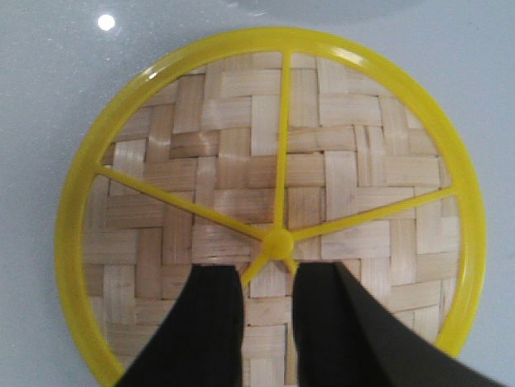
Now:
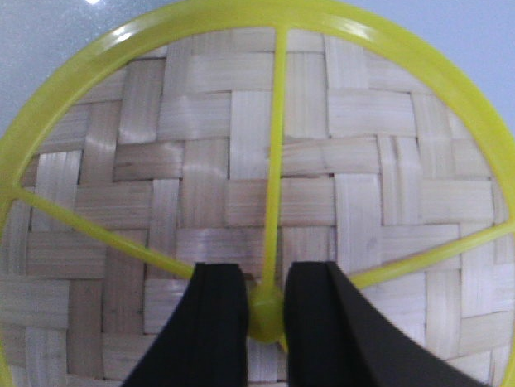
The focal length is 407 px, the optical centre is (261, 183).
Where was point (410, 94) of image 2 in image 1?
[377, 96]
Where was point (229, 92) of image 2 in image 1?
[250, 96]
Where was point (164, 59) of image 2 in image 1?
[204, 75]
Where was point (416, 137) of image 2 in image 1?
[381, 127]
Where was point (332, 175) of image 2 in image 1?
[322, 152]
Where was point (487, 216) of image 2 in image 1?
[435, 182]
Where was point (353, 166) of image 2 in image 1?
[337, 146]
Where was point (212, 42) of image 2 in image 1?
[237, 62]
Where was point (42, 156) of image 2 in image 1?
[118, 143]
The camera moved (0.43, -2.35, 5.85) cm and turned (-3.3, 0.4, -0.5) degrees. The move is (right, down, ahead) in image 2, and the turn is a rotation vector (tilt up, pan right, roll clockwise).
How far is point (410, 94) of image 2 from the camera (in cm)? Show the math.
In image 1: (377, 96)
Lens distortion: small
With the camera's turn undone = (377, 96) rotated by (3.3, -0.4, 0.5) degrees = (376, 72)
Disparity in x = 376 - 410 = -34 px
Pixels from centre = 376 - 261 = 115 px
Depth = (focal length * move right - pixels from centre * move ahead) / disparity = (407 * 0.43 - 115 * 5.85) / (-34) = (175.01 - 672.75) / (-34) = -497.74 / (-34) = 14.6 cm
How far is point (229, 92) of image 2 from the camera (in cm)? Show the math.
In image 1: (250, 96)
Lens distortion: small
With the camera's turn undone = (250, 96) rotated by (3.3, -0.4, 0.5) degrees = (248, 71)
Disparity in y = 71 - 92 = -21 px
Pixels from centre = 71 - 183 = -112 px
Depth = (focal length * move down - pixels from centre * move ahead) / disparity = (407 * (-2.35) - (-112) * 5.85) / (-21) = (-956.45 - (-655.2)) / (-21) = -301.25 / (-21) = 14.3 cm
